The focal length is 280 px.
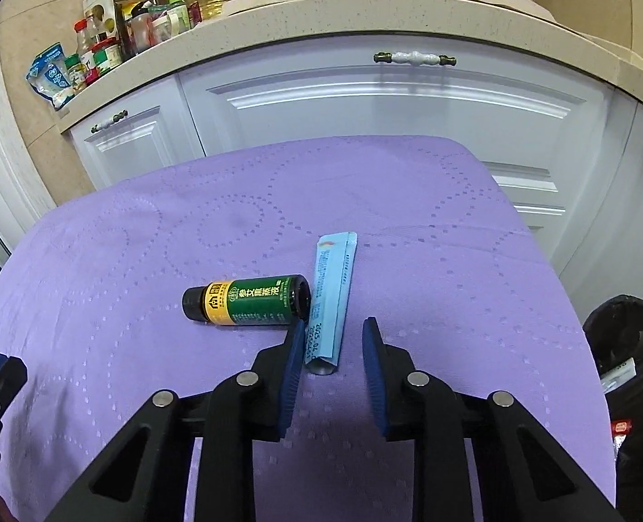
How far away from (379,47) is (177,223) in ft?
1.158

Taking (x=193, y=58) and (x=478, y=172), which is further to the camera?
(x=193, y=58)

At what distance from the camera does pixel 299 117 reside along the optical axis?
421mm

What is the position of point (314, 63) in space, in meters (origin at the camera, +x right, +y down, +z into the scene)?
(-0.015, -0.295, 0.347)

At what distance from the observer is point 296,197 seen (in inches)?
8.47

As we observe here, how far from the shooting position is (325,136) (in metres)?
0.442

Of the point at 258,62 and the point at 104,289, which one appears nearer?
the point at 104,289

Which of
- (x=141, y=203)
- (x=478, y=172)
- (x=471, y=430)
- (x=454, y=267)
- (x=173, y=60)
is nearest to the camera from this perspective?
(x=471, y=430)

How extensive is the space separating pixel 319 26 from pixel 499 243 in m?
0.360

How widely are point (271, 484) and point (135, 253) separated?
20.6 cm

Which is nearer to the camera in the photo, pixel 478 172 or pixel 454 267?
pixel 454 267

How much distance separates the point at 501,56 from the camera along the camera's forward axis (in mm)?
269

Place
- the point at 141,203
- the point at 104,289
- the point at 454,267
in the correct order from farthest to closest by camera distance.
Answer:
the point at 141,203 > the point at 104,289 > the point at 454,267

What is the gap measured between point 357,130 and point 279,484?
462 mm

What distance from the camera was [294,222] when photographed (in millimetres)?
195

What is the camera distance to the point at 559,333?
0.109 metres

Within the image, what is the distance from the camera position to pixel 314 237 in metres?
0.182

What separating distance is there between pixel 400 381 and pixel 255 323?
3.17 inches

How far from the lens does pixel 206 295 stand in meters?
0.137

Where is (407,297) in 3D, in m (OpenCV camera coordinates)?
(0.045, 0.019, 0.141)

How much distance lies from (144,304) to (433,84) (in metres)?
0.456

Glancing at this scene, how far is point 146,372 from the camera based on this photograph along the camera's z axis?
0.428ft

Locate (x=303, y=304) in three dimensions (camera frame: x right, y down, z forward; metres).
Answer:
(-0.009, 0.021, 0.132)
